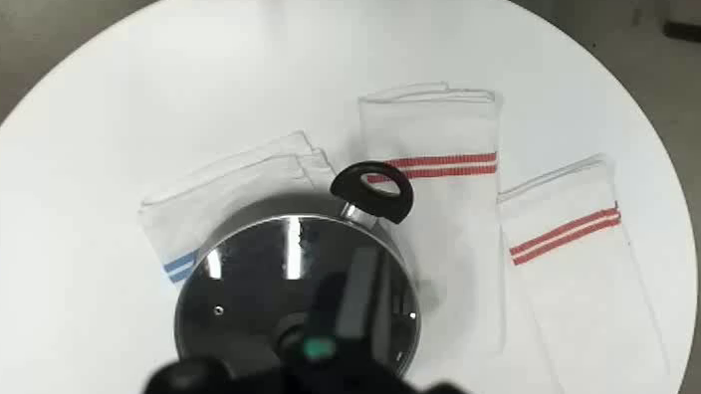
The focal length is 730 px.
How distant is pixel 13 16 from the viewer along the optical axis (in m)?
1.551

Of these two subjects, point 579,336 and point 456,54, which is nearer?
point 456,54

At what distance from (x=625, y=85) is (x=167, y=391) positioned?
1683 millimetres

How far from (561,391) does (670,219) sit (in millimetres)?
266

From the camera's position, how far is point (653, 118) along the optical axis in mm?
1654

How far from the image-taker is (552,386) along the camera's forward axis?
0.927 metres

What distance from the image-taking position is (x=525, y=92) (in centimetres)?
82.1

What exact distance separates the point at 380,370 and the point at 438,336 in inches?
31.69

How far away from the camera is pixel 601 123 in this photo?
83.5cm

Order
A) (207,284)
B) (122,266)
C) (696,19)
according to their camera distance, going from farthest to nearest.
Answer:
(696,19) > (122,266) > (207,284)

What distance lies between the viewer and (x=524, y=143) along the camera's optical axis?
2.753 ft

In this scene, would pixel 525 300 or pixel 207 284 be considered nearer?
pixel 207 284

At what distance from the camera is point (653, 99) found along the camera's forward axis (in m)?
1.641

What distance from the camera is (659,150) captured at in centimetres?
84.7

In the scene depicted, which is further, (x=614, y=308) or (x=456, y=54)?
(x=614, y=308)

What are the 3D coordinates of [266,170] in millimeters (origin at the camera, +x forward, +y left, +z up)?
(839, 92, 30)

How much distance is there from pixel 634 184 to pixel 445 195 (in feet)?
0.778

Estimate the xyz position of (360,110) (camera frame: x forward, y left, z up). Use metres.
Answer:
(0.821, -0.013, 0.096)

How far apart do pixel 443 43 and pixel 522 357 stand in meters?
0.409

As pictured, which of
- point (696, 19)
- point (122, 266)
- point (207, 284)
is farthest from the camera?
point (696, 19)

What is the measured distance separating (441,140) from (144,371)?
0.446 metres

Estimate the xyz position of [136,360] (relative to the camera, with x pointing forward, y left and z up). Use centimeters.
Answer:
(90.4, 24.8, -19.3)

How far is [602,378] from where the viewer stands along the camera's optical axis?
0.931 meters
